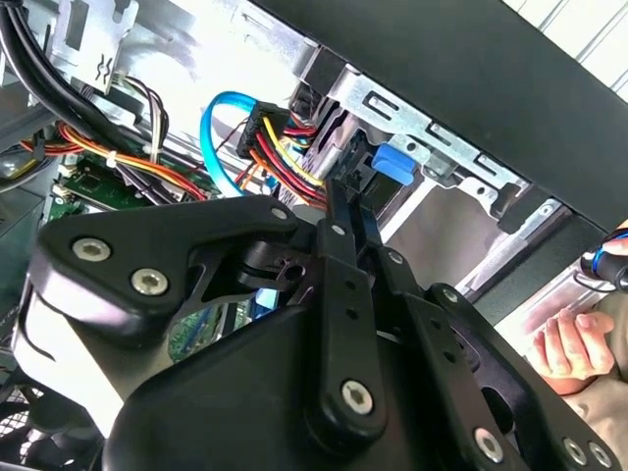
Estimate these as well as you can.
camera depth of the spot at [19, 103]: 0.214 meters.
nearest to cam (the spot at [399, 117]|the spot at [117, 48]): The spot at [399, 117].
the spot at [513, 183] depth estimate: 0.146 meters.
depth to the spot at [287, 64]: 0.121 meters.
true distance the spot at [19, 103] to the spot at [563, 193]: 0.271 meters.
the spot at [563, 193] observed depth: 0.139 meters.
the spot at [567, 98] distance from viewpoint: 0.121 meters.
